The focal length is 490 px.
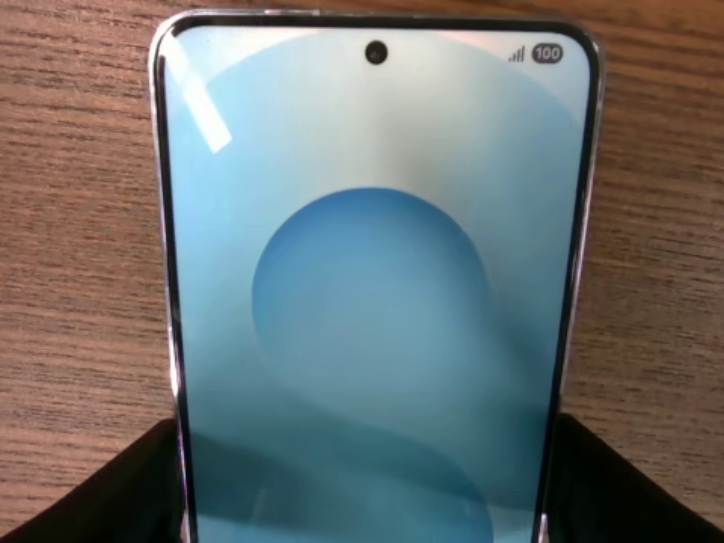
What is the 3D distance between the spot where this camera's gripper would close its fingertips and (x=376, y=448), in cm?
1.2

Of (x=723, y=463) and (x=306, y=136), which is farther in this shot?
(x=723, y=463)

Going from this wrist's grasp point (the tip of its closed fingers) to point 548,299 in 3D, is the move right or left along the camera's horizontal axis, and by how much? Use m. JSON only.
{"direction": "right", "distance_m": 0.031}

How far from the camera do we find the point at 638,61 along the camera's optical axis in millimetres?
83

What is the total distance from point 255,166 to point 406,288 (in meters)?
0.030

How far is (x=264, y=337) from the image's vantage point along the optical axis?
0.079 meters

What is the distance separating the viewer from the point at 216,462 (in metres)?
0.085

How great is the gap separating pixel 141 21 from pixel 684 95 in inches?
3.69

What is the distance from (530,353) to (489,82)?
0.144 ft

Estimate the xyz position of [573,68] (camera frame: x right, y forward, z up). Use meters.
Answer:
(0.032, 0.072, 0.030)

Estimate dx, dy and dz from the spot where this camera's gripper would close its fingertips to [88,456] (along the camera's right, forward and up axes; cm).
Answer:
(-5.6, 0.5, -0.4)

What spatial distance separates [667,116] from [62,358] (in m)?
0.121

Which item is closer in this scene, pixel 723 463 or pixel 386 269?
pixel 386 269

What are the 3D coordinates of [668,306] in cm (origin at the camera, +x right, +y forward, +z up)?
(5.9, 9.3, -0.7)

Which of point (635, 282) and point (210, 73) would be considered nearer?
point (210, 73)

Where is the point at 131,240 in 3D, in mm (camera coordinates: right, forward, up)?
(-42, 90, 6)

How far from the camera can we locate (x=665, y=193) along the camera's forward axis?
0.088 metres

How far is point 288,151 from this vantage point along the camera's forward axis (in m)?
0.074

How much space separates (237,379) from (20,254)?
0.159ft

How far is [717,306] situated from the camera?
0.093m

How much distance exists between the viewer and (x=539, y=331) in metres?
0.081

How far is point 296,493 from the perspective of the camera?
8.6 cm

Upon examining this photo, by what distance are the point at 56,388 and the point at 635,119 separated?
120mm

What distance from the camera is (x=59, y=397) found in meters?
0.097
